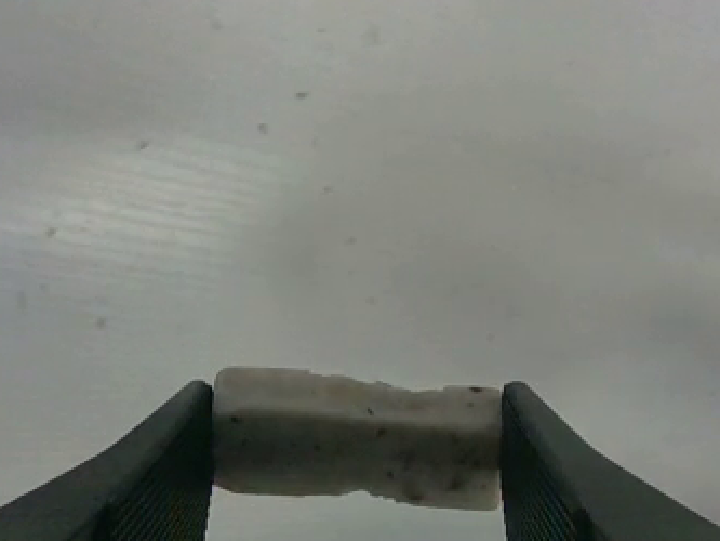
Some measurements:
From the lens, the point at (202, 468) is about 13 cm away.
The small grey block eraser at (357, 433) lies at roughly 14 cm from the camera.
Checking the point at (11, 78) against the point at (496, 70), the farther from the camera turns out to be the point at (496, 70).
